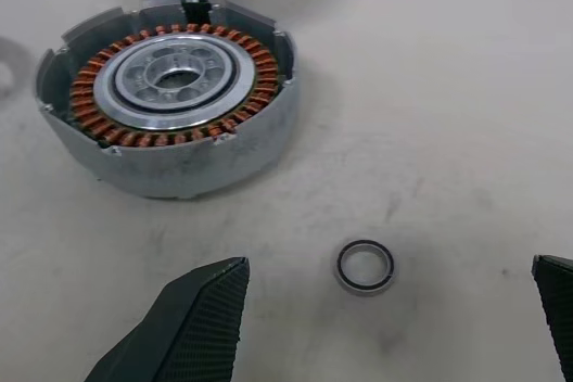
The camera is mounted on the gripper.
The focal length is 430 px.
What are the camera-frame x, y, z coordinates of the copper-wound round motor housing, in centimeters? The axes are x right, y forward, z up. (-6.0, 15.0, 4.1)
